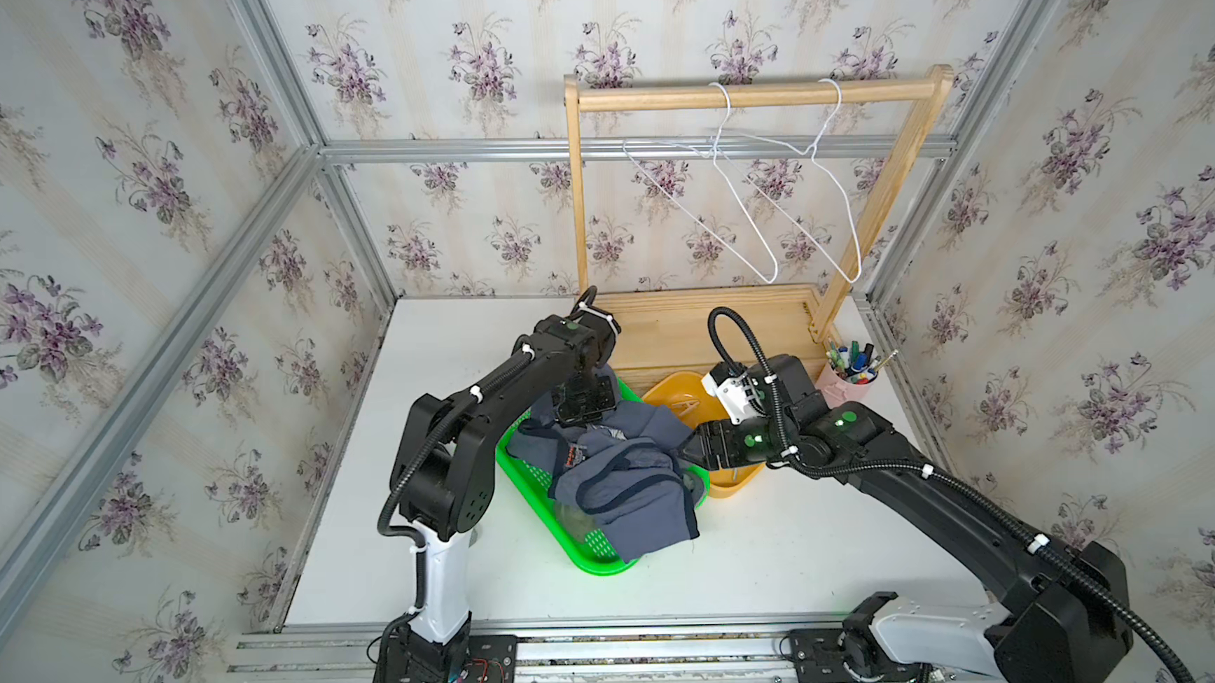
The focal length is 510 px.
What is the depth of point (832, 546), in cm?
87.1
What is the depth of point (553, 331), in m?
0.688
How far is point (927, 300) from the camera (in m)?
1.090
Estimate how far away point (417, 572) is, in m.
0.567
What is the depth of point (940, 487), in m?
0.486
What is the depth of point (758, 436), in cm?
66.6
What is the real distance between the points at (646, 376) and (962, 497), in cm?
62.5
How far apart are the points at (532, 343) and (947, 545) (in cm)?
49.3
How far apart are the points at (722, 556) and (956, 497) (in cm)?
45.8
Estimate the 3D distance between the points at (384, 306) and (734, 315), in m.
0.943
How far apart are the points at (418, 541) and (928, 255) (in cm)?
112.2
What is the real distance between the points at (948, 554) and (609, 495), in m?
0.449
